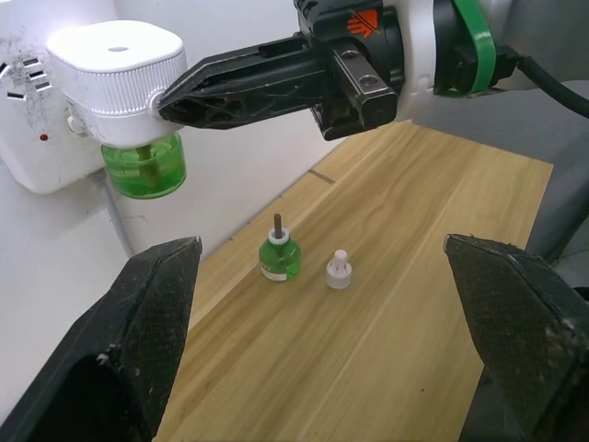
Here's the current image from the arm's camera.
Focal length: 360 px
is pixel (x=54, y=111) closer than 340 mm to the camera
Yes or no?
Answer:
Yes.
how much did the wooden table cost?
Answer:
Can't tell from the photo.
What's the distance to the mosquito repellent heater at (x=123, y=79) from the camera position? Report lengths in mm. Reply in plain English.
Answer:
153 mm or so.
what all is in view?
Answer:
A robot gripper holding a white plug-in device with a green liquid bottle, another small green bottle and a white cap on a wooden table, a white box on the wall, a black cable, and gripper fingers at the lower edges.
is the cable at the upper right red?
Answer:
No, the cable at the upper right is black.
